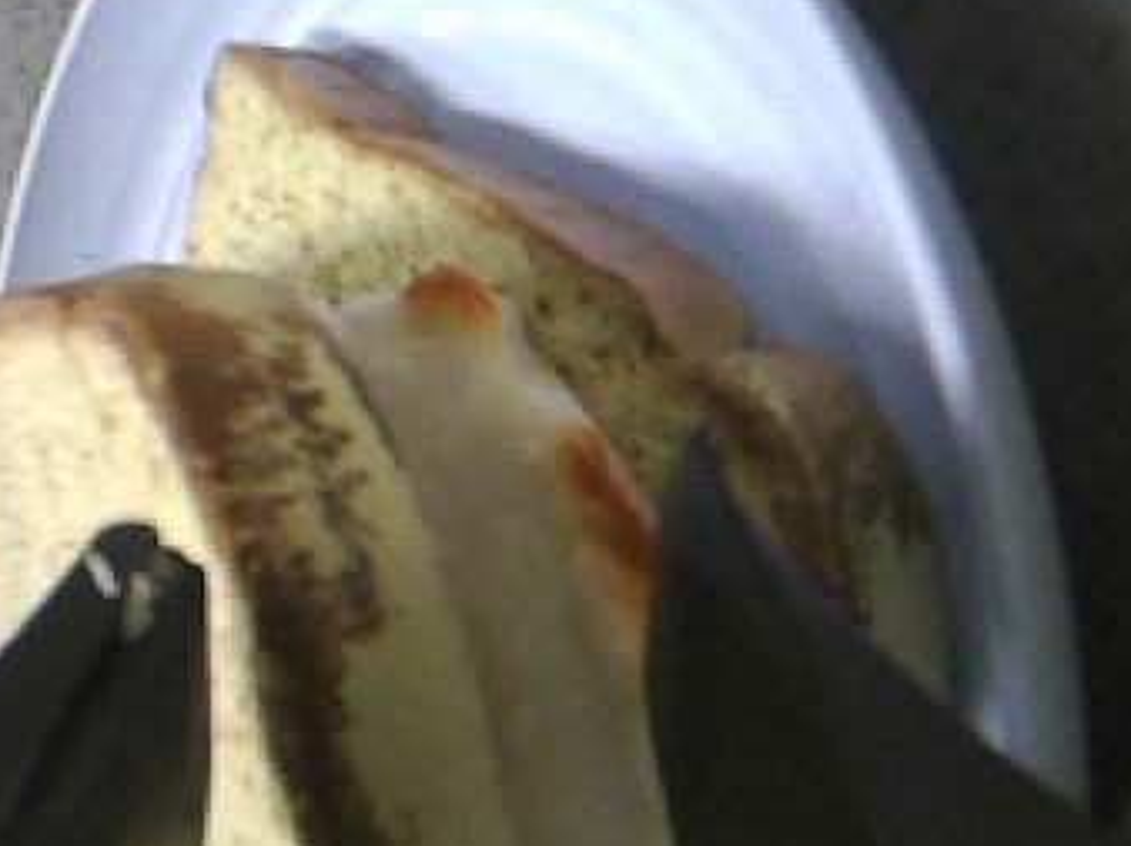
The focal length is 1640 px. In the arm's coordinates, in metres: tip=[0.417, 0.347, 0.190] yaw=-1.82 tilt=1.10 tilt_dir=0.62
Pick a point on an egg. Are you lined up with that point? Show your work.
Egg: at (500, 493)
Going straight down, the gripper lands at: (895, 624)
Offset right in the image ≈ -0.025 m
Offset up in the image ≈ 0.012 m
Image right, in the arm's axes = (cos(yaw), sin(yaw)) = (cos(-1.82), sin(-1.82)) = (-0.247, -0.969)
Image up, in the arm's axes = (-sin(yaw), cos(yaw)) = (0.969, -0.247)
Move = offset right · image right + offset up · image up = -0.025 · (-0.247, -0.969) + 0.012 · (0.969, -0.247) = (0.018, 0.021) m
Goal = tip + move = (0.417, 0.347) + (0.018, 0.021) = (0.435, 0.368) m
Length of the move = √(0.018² + 0.021²) = 0.028 m
Lined up (within 0.02 m)? 0.028 ≥ 0.02, so no
